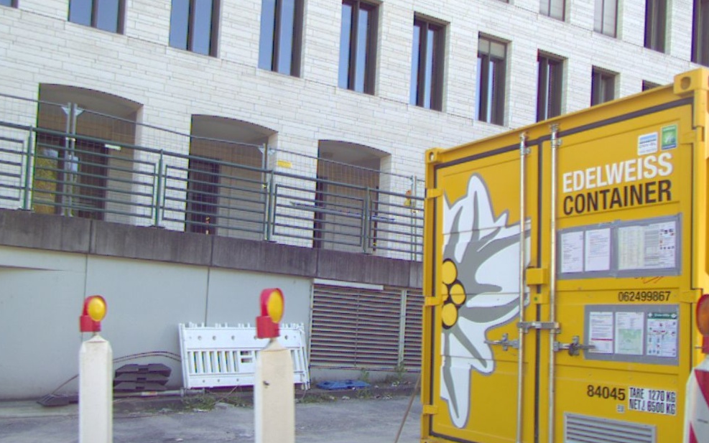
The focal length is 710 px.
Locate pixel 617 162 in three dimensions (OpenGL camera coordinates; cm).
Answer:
(170, 35, -499)

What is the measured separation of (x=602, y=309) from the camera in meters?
4.98

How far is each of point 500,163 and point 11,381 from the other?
7370 millimetres

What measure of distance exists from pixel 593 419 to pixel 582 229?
1.25 m

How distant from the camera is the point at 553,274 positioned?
5.34m

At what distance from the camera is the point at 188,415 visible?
9.08 m

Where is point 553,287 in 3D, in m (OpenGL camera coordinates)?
(1.41, -0.47, -5.32)

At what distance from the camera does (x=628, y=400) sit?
4665mm

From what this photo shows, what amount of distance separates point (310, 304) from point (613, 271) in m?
7.88

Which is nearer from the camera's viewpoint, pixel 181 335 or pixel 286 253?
pixel 181 335

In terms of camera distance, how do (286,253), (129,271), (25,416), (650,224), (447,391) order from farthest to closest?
1. (286,253)
2. (129,271)
3. (25,416)
4. (447,391)
5. (650,224)

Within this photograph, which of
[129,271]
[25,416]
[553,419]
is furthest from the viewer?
[129,271]

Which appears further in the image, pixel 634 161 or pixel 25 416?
pixel 25 416

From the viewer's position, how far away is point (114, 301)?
33.7ft

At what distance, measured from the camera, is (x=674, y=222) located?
4.57 metres

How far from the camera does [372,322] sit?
42.8 feet

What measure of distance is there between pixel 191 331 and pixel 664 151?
25.5 feet

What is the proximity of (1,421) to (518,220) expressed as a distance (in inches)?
261

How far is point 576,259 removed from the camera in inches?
203

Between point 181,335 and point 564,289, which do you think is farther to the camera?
point 181,335

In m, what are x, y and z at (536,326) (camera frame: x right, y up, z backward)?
(1.32, -0.76, -5.39)

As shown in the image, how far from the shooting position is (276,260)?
11.9 metres

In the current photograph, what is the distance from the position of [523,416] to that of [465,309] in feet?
3.20
